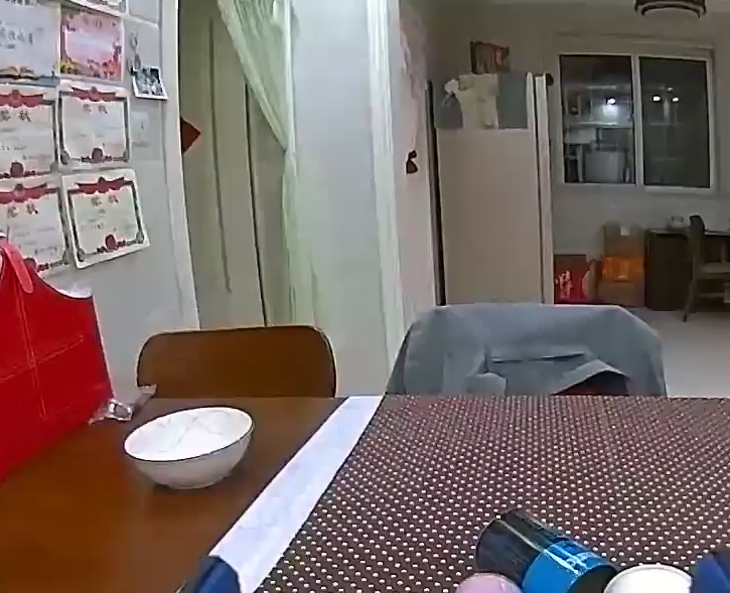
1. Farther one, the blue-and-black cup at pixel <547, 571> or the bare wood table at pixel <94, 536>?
the bare wood table
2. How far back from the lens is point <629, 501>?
0.57 metres
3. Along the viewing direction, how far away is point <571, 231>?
5.08 metres
